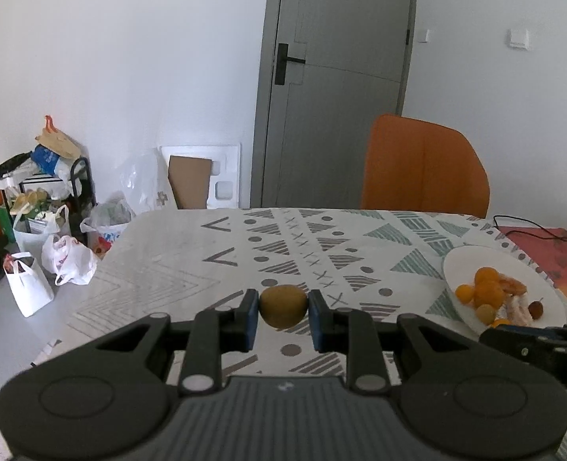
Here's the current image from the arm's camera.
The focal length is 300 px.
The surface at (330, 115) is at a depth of 160.3 cm.
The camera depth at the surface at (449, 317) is 29.6 cm.
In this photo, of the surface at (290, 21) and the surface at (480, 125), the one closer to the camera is the surface at (480, 125).
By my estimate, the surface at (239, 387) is 5.8 cm from the camera.
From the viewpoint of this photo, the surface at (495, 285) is 29.1 cm away.
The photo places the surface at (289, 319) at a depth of 13.2 cm.
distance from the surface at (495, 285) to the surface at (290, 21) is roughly 157.5 cm
